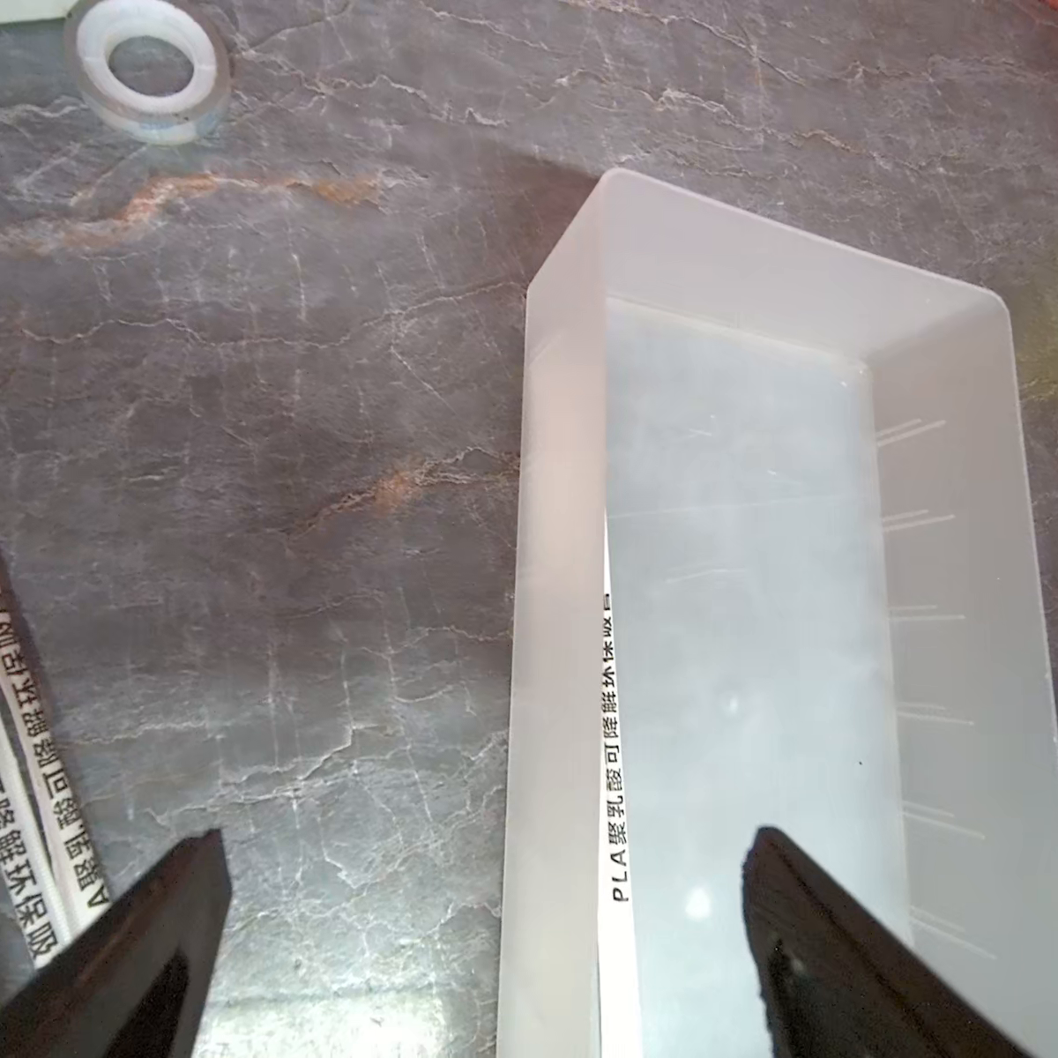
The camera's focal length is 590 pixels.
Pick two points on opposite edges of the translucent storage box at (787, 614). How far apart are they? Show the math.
True span ≈ 18.0 cm
Edges: (515, 614), (1041, 614)
Apparent span = 1041 - 515 = 526 px
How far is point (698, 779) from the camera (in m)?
0.209
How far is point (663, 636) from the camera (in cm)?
21.4
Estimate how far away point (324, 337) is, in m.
0.198
